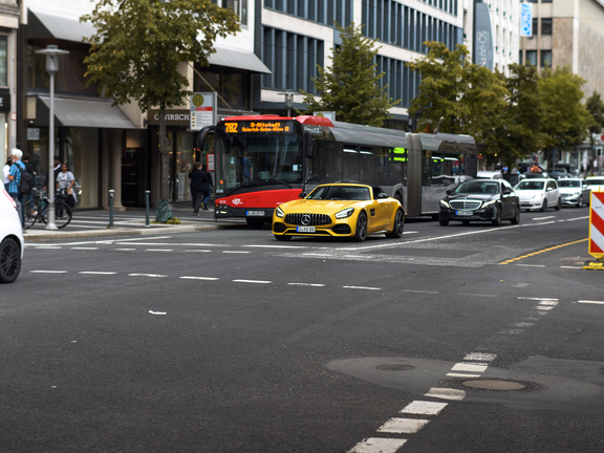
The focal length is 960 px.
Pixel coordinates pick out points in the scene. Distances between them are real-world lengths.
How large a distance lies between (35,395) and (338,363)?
2.34 metres

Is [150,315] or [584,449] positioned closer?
[584,449]

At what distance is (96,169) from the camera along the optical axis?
116 feet

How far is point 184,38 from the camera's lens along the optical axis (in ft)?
87.2

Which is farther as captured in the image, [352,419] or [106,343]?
[106,343]

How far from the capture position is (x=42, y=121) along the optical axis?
30.8 meters

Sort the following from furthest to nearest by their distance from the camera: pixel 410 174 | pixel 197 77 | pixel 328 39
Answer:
pixel 328 39 > pixel 197 77 > pixel 410 174

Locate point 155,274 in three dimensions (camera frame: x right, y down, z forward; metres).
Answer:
(-2.09, 0.68, 13.72)

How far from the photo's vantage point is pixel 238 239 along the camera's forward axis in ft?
71.8

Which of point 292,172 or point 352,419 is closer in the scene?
point 352,419

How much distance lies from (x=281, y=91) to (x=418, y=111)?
11966 mm

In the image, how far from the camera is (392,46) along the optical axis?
61040 mm

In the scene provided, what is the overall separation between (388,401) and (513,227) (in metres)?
23.8

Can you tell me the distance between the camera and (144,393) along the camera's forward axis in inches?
248

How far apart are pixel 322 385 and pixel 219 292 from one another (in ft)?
17.5

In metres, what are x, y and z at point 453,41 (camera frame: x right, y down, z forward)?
(11.57, -14.13, 73.26)

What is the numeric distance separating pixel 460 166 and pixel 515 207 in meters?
7.33

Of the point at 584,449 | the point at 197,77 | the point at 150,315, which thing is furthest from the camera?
the point at 197,77

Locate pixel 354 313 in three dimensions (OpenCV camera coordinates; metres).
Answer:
(0.56, 0.92, 10.22)

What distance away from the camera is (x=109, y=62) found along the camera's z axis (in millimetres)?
27007

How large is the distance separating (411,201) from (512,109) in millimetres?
35710

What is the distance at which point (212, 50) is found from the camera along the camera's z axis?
91.9 feet

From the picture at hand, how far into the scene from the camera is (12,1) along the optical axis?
3014 cm
